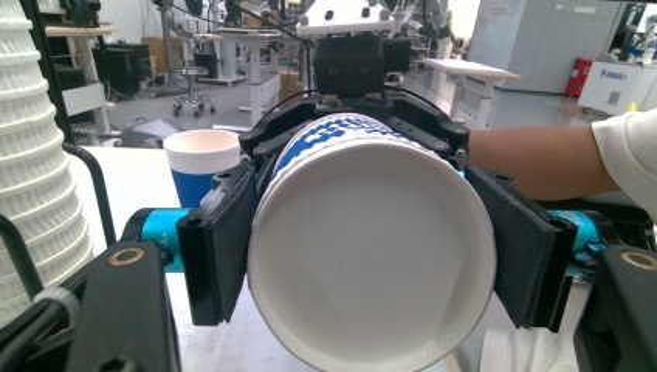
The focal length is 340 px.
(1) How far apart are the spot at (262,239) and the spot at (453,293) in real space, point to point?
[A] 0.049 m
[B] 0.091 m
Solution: [A]
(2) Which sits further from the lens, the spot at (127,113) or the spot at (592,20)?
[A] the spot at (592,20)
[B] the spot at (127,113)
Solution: [A]
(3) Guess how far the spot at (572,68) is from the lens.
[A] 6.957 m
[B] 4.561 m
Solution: [B]
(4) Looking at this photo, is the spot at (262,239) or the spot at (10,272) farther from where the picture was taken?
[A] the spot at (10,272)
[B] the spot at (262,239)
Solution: [A]
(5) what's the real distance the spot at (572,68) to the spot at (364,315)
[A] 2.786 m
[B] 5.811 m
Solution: [B]
